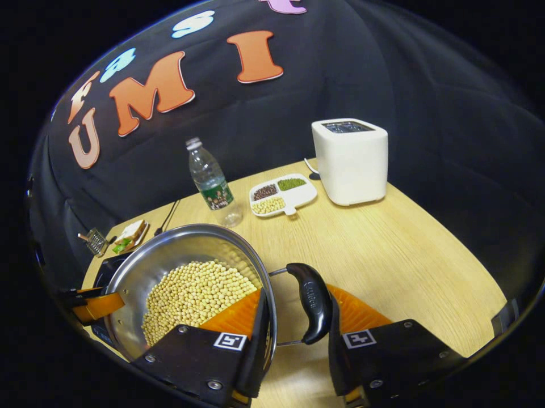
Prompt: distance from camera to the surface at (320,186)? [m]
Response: Around 0.426 metres

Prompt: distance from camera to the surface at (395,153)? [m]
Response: Around 0.613 metres

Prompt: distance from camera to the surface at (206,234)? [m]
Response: Around 0.221 metres

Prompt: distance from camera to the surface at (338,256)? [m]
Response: Around 0.246 metres

